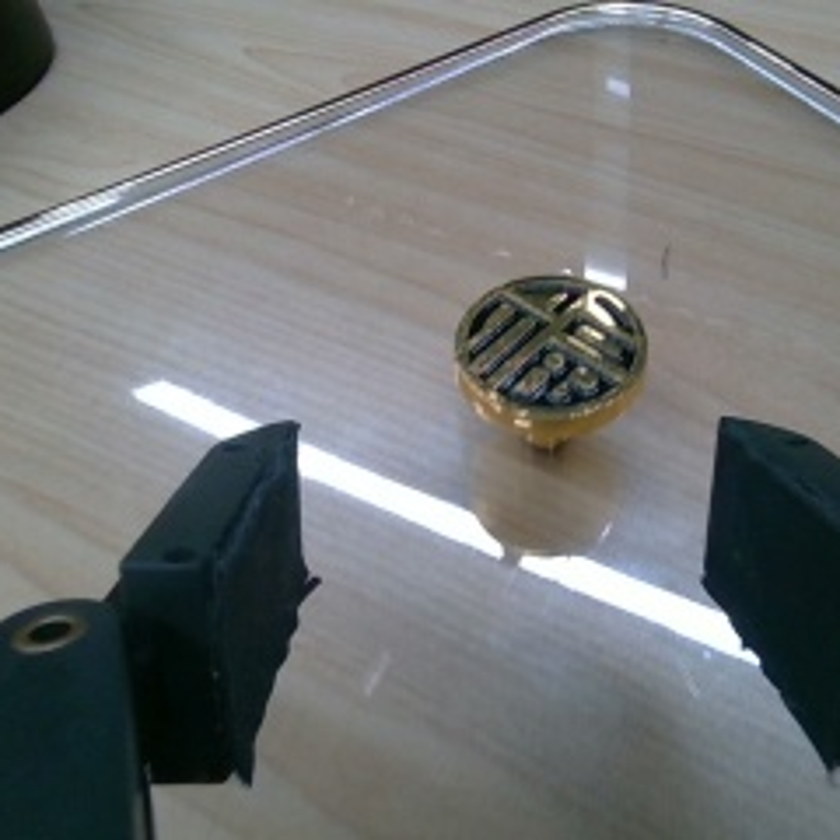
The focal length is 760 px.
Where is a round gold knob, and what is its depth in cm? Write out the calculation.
Location: (551, 337)
Opposite edges: (456, 362), (645, 362)
Apparent span = 645 - 456 = 189 px
Actual span ≈ 3.1 cm
Distance = focal length × actual span / apparent span = 760 × 3.1 / 189 = 12.5 cm
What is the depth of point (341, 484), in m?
0.15
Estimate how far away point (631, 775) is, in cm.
11.7
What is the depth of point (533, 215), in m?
0.19
